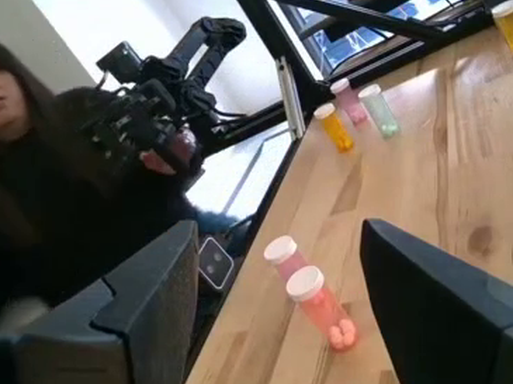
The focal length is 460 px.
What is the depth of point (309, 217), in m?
0.507
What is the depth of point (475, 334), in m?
0.063
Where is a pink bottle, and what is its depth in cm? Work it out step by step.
Position in the image: (308, 291)
Opposite edges: (297, 271), (348, 349)
Size in pixels = sqrt((348 - 297)**2 + (349 - 271)**2) = 93 px
Actual size ~ 6.4 cm
Distance from the camera = focal length * actual size / size in pixels = 460 * 6.4 / 93 = 31.7 cm
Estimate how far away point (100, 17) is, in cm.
323.6
